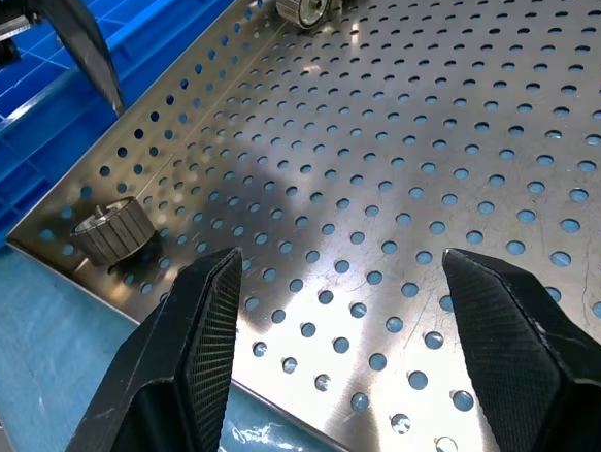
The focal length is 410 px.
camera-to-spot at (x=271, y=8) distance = 12 inches
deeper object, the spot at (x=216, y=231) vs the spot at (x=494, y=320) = The spot at (x=216, y=231)
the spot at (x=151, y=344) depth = 3 inches
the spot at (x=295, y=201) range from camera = 8 inches
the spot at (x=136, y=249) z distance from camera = 8 inches
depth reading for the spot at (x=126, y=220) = 8 inches
